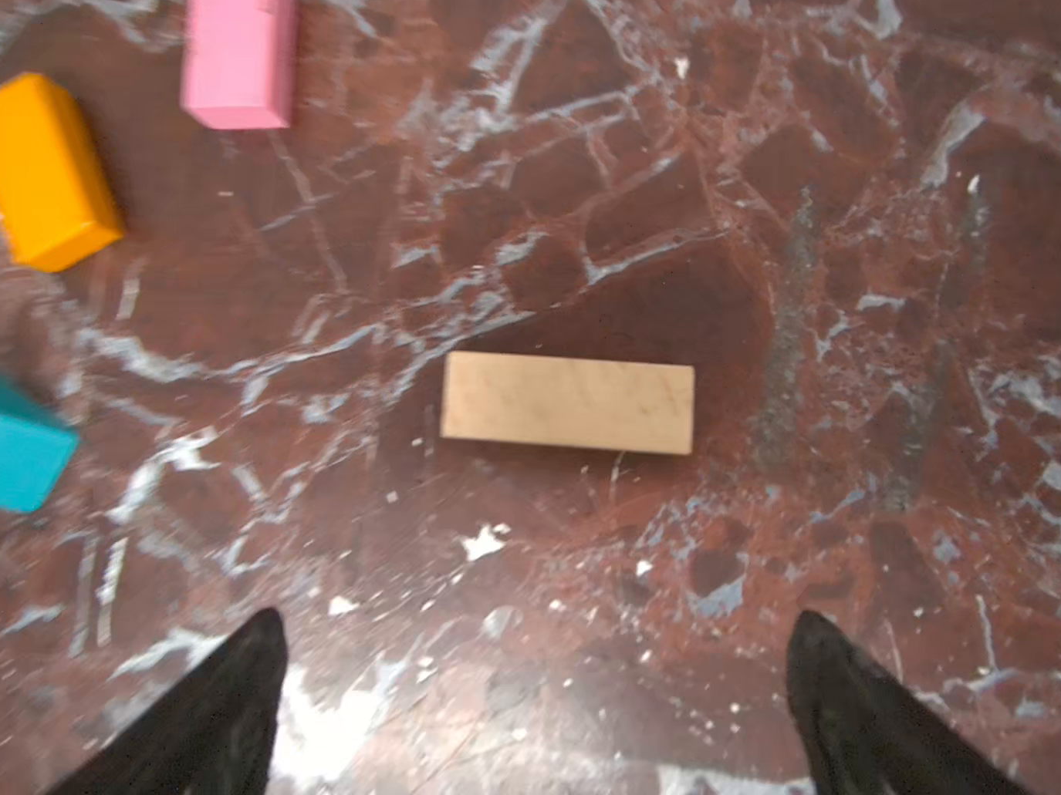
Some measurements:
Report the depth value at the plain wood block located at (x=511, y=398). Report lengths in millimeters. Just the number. 160
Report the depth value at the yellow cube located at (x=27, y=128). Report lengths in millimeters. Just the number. 177
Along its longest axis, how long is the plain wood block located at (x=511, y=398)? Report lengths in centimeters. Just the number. 7.5
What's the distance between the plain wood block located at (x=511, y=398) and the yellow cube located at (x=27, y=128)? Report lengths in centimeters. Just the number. 18.6
